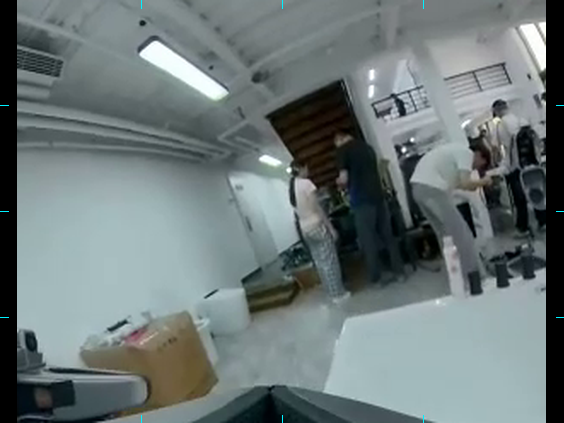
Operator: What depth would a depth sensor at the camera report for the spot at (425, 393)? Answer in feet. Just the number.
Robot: 1.5
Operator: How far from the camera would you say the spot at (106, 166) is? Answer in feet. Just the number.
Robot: 8.5
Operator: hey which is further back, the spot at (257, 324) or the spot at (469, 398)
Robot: spot at (257, 324)
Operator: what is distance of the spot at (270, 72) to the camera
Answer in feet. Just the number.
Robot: 10.4
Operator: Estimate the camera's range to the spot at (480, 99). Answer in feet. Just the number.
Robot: 11.1
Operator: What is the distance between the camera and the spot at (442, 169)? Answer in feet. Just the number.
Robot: 6.5
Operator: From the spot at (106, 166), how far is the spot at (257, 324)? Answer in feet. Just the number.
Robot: 8.4
